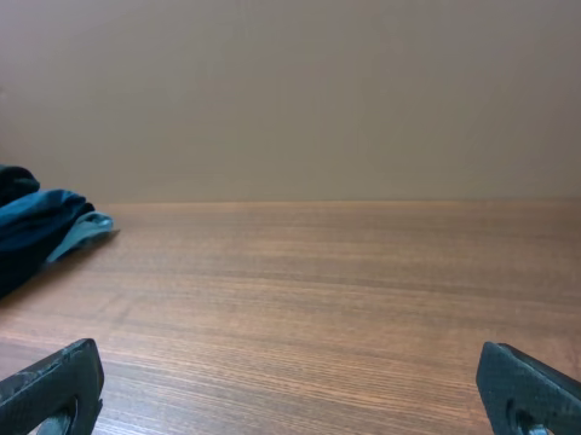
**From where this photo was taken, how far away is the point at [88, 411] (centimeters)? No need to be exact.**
9 cm

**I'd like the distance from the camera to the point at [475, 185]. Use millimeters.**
570 mm

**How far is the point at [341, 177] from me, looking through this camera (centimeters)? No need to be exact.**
63 cm

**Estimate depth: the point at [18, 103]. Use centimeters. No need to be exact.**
78 cm

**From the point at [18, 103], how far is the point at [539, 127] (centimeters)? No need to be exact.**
92 cm

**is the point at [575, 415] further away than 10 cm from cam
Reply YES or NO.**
NO

